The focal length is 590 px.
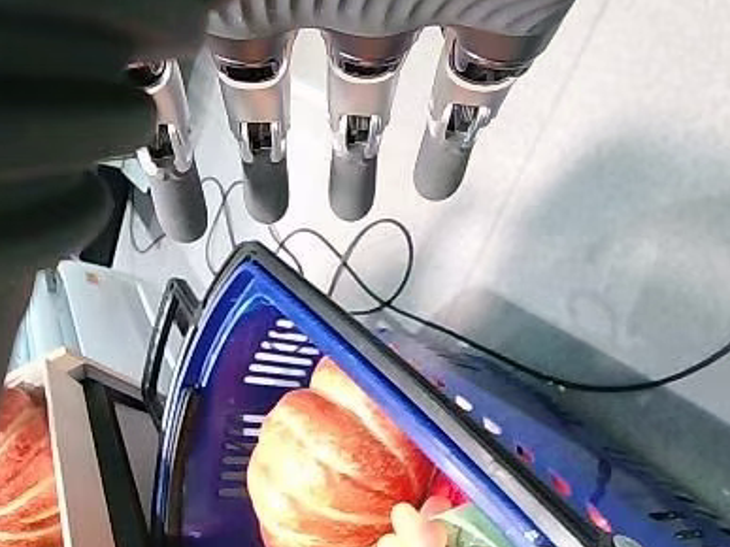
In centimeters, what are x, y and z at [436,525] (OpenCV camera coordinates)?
(4.5, 15.8, 36.0)

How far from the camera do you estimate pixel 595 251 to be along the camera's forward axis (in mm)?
639

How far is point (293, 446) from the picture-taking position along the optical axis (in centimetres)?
43.5

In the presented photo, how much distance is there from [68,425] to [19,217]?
0.583 m

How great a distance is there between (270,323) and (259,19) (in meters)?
0.436

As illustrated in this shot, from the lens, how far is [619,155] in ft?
2.143

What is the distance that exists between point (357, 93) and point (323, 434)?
1.070 feet

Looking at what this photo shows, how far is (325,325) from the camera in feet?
1.145

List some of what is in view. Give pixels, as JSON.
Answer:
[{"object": "basket", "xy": [491, 459]}, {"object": "orange pumpkin", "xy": [331, 478]}]

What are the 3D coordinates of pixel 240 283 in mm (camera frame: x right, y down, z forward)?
(-100, 9, 472)

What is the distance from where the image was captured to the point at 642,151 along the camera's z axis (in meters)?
0.640

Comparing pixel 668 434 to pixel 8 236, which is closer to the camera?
pixel 8 236

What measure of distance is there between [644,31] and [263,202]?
0.622 meters

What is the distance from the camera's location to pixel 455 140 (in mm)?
174

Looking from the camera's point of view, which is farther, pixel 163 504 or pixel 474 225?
pixel 474 225

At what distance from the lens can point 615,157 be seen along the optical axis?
656 millimetres

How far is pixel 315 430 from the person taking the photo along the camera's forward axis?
43.6cm

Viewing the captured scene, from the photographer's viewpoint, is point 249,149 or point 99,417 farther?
point 99,417
